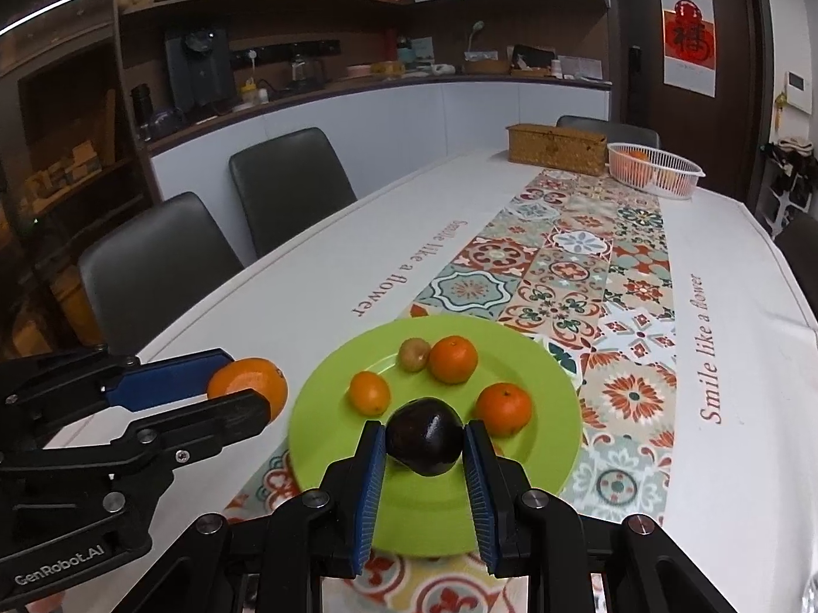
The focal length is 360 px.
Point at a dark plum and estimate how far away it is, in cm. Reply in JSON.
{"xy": [426, 437], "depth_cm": 11.5}
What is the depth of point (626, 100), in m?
1.51
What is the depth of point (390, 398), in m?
0.28
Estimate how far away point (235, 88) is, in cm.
102.8
